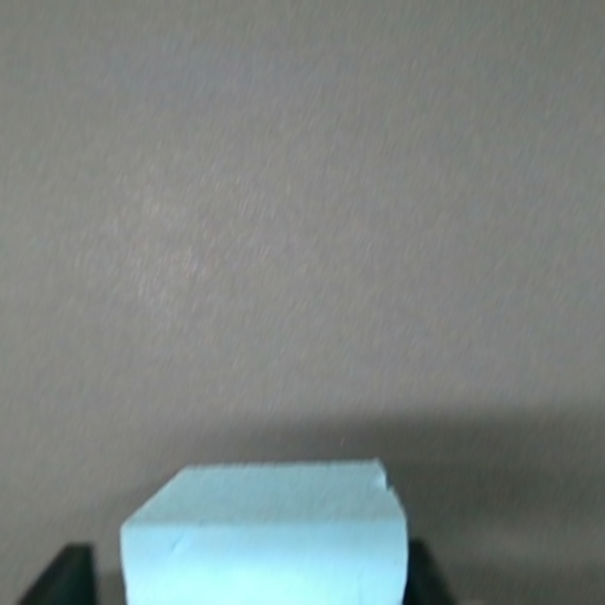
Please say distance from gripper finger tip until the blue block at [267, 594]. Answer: 0.053 m
